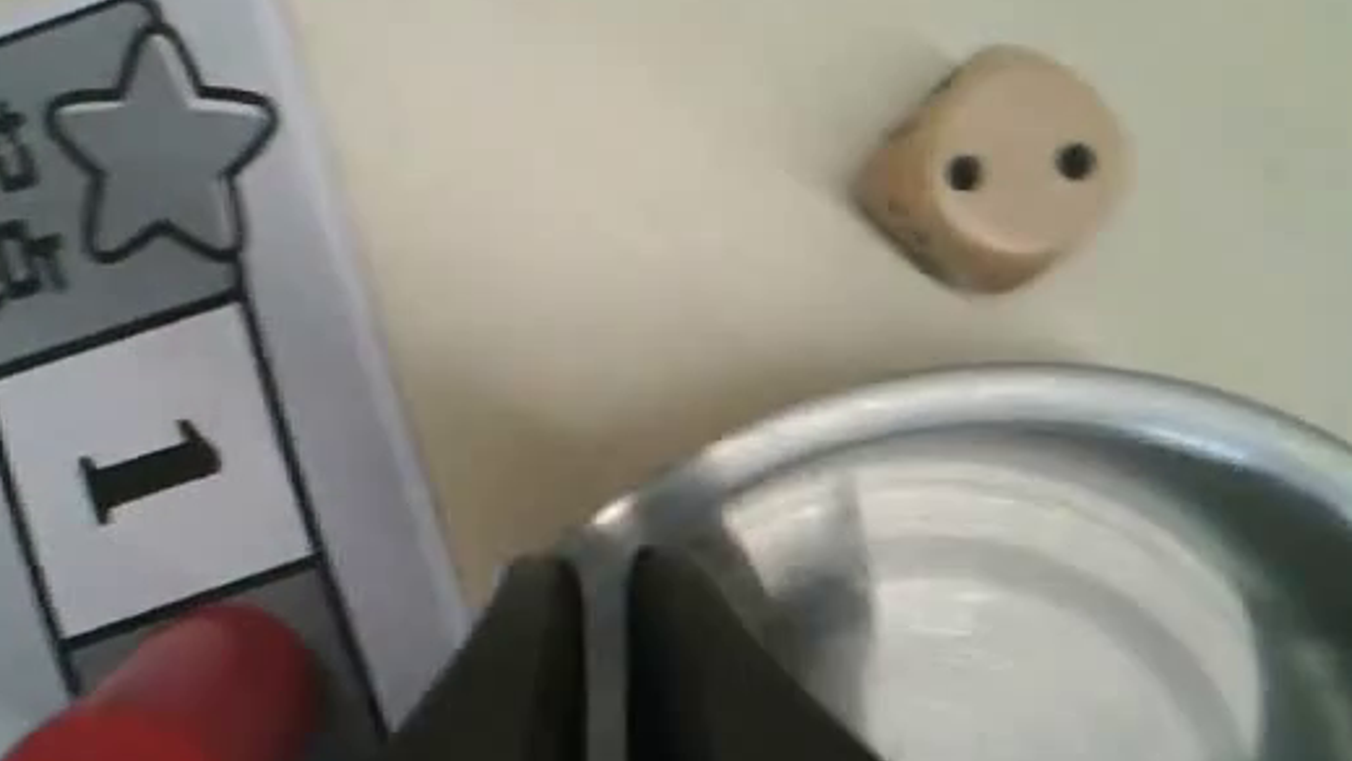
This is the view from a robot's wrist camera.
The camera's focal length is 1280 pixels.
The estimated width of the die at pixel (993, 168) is four centimetres.
